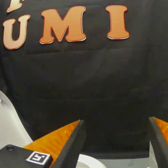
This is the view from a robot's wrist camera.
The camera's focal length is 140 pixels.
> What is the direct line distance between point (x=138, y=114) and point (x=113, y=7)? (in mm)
1099 millimeters
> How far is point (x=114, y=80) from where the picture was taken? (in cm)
113.4 centimeters
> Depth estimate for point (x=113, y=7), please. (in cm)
102.0 centimeters
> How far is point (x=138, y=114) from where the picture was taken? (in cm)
115.0 centimeters
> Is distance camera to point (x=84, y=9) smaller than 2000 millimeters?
yep
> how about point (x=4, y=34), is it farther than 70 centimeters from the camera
yep
